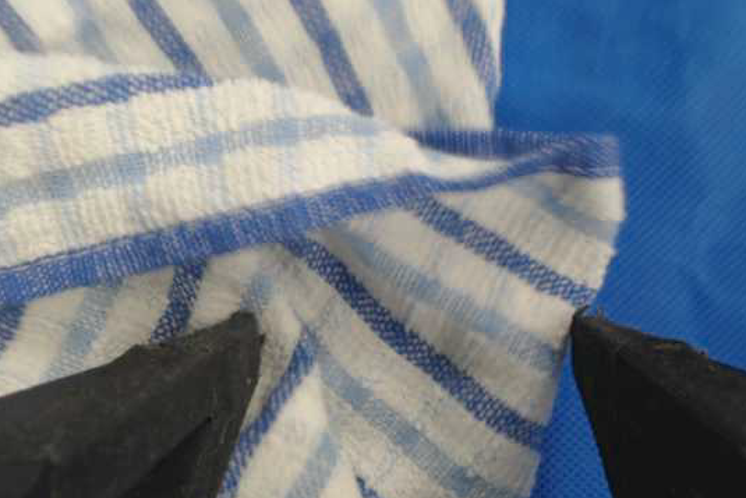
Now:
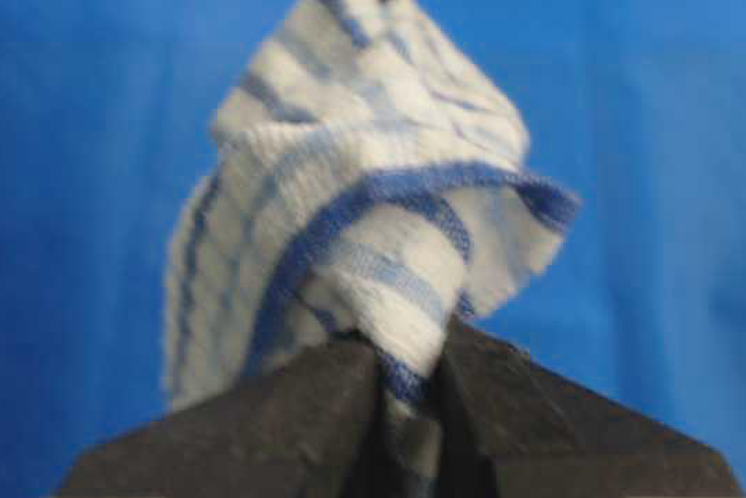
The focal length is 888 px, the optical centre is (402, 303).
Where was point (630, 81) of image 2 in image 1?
out of view
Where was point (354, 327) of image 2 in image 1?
moved
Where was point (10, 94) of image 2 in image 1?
out of view
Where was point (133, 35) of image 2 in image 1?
out of view
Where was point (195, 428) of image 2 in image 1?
on the gripper
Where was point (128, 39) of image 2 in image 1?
out of view
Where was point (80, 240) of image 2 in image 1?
out of view
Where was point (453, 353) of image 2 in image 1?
on the gripper
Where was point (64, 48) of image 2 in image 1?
out of view
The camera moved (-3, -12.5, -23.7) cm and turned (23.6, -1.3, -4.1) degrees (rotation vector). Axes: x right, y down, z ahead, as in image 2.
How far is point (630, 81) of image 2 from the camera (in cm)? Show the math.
Match in image 1: out of view, so can't triangulate
Depth by eye ≈ 54.7 cm
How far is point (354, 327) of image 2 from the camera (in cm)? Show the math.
Match in image 1: it moved, so can't triangulate
Depth by eye ≈ 13.5 cm
